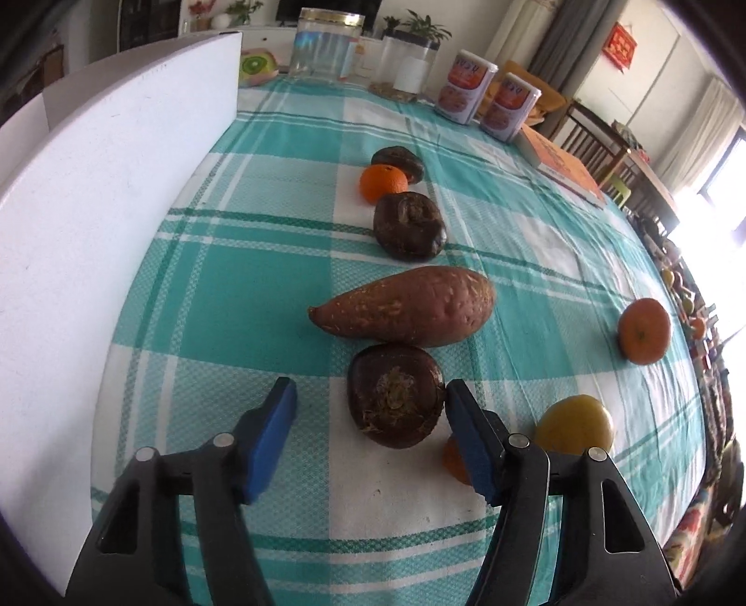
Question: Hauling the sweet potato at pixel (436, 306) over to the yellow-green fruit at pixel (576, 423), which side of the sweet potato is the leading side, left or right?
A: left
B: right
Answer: B

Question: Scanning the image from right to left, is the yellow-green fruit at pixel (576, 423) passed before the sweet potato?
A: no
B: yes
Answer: B

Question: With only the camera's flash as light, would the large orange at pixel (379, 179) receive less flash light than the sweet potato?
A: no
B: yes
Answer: B

